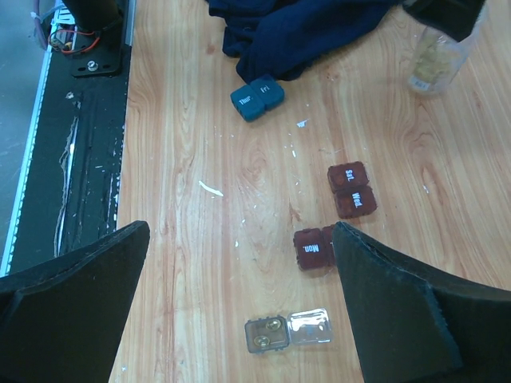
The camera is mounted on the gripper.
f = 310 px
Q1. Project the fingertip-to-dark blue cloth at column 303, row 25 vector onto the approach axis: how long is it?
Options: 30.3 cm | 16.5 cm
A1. 30.3 cm

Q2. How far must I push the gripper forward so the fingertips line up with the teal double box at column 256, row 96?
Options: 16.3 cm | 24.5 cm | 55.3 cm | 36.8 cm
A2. 24.5 cm

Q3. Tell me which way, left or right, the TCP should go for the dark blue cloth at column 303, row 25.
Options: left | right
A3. right

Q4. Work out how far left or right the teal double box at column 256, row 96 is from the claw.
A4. 1.0 cm to the right

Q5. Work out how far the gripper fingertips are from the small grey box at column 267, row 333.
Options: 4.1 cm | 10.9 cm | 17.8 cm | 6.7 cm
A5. 17.8 cm

